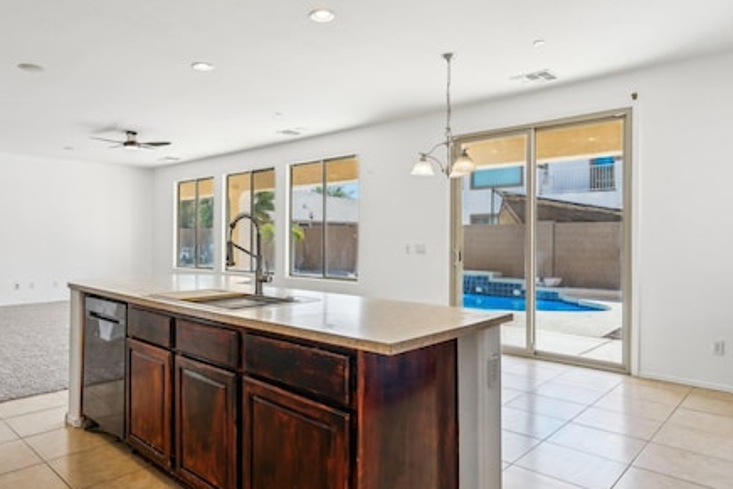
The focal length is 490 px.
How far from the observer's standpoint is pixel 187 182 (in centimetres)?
976

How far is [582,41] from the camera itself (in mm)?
3953

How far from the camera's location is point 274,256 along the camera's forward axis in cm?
809

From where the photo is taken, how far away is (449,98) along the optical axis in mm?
5374

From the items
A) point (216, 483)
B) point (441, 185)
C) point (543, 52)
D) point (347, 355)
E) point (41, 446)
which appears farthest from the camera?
point (441, 185)

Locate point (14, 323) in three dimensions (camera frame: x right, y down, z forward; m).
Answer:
(-4.98, 1.12, 6.39)

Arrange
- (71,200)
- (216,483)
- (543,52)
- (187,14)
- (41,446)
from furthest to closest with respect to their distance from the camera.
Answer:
(71,200) → (543,52) → (187,14) → (41,446) → (216,483)

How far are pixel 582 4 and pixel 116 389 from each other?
379 centimetres

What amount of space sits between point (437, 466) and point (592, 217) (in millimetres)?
3853

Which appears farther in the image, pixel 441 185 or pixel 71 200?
pixel 71 200

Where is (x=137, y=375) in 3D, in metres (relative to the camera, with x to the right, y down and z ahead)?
(-1.26, 0.72, 2.55)

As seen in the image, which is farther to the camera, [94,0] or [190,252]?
[190,252]

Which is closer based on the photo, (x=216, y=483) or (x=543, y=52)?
(x=216, y=483)

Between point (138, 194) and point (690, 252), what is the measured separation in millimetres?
9702

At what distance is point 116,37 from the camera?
3547mm

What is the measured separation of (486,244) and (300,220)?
3.25m

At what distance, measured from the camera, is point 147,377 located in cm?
247

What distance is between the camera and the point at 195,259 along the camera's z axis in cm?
980

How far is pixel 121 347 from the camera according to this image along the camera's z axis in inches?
105

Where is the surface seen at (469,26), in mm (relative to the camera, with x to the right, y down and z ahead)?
(724, -1574, 3586)

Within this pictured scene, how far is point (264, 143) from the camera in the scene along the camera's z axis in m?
7.85

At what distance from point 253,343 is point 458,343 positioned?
833 mm

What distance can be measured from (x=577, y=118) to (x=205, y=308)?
429cm
